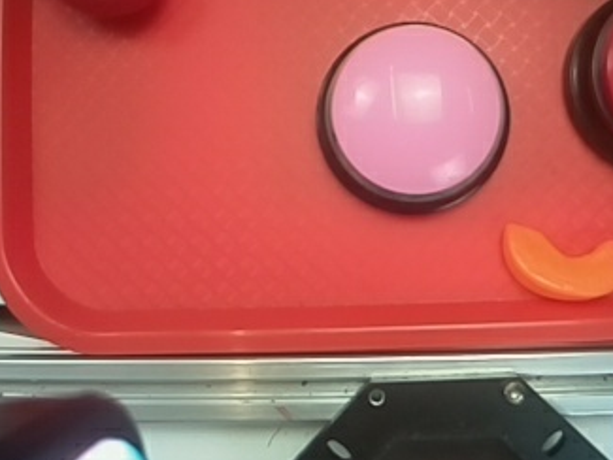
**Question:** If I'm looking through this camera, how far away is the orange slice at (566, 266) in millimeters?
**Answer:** 271 mm.

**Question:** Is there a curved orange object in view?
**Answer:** Yes, there is.

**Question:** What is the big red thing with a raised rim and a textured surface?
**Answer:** It is a red plastic tray.

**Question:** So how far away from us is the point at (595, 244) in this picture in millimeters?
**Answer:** 278 mm.

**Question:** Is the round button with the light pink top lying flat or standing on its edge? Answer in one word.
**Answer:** Flat

